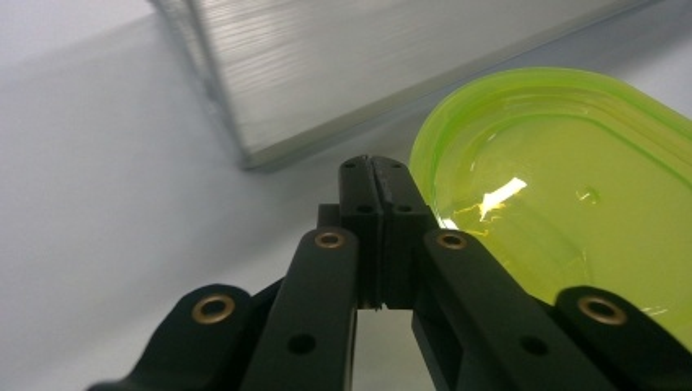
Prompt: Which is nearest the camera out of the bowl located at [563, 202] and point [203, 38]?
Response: bowl located at [563, 202]

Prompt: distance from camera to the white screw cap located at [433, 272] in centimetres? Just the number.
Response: No white screw cap in this image.

